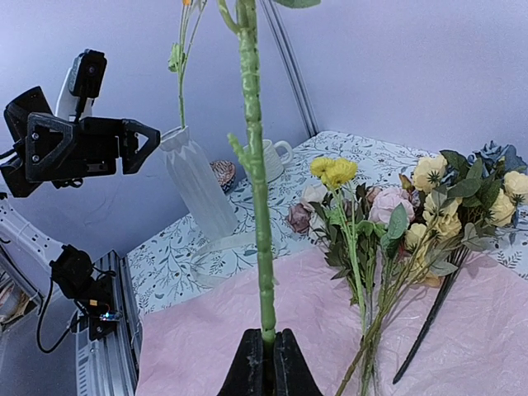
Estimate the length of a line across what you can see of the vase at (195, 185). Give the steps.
Actual size ~ 7.5 cm
Edge pixels: (180, 193), (214, 175)
Size in pixels = sqrt((214 - 180)**2 + (193 - 175)**2) = 38 px
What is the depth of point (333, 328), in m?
0.325
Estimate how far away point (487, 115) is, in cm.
39.6
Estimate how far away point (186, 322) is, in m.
0.420
